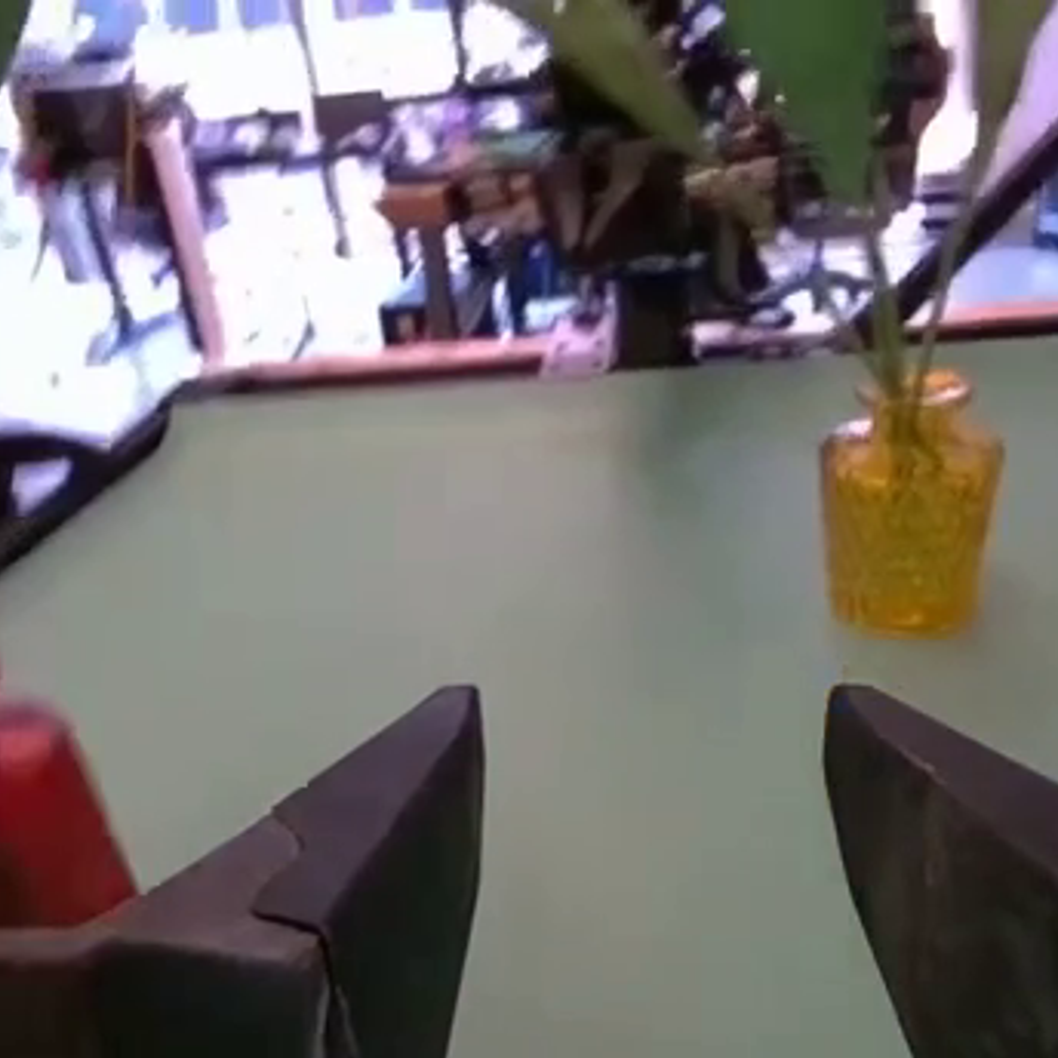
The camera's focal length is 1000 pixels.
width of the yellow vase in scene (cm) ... 6.5
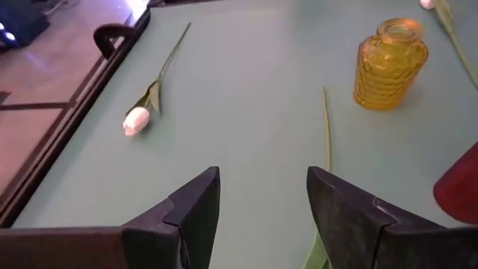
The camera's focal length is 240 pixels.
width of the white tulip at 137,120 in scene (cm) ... 3.1
